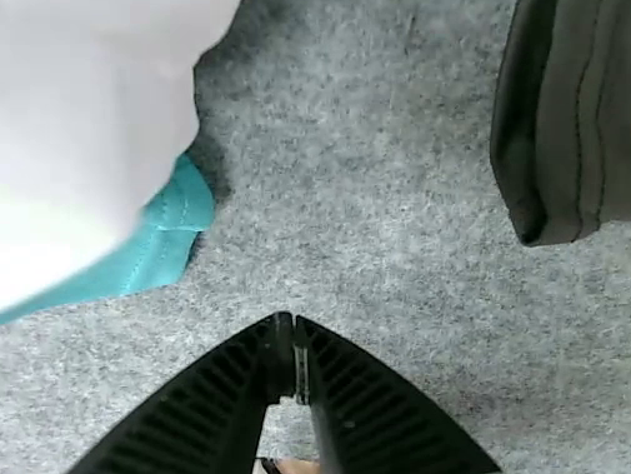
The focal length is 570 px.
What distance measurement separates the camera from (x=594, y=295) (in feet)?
0.594

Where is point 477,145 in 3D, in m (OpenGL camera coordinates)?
(0.043, 0.024, -0.152)

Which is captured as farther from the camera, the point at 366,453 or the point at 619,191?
the point at 619,191

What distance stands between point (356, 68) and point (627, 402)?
161 mm

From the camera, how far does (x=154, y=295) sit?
18.0 centimetres

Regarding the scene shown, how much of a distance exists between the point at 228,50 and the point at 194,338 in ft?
0.316

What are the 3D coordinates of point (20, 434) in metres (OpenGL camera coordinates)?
(-0.112, -0.075, -0.217)

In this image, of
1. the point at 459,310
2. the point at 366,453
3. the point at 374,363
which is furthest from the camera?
the point at 459,310

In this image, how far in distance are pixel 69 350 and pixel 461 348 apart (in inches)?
5.23

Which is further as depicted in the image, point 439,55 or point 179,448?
point 439,55

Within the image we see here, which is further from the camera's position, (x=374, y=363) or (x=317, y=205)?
(x=317, y=205)

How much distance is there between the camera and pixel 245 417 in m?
0.101

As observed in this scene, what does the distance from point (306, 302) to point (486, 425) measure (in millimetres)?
91

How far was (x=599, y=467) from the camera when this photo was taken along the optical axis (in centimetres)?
23.0

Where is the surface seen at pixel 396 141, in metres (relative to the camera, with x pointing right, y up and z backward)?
(0.022, 0.025, -0.152)

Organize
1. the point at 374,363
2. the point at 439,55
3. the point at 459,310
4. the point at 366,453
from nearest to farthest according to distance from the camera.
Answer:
the point at 366,453 < the point at 374,363 < the point at 439,55 < the point at 459,310

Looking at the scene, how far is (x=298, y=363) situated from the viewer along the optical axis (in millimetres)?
119

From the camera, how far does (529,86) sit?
0.128 metres

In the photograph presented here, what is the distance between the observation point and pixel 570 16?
0.118m

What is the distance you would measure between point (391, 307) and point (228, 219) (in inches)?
2.37

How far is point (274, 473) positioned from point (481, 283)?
120mm

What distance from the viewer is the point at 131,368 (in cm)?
19.7

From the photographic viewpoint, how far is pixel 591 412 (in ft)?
0.693
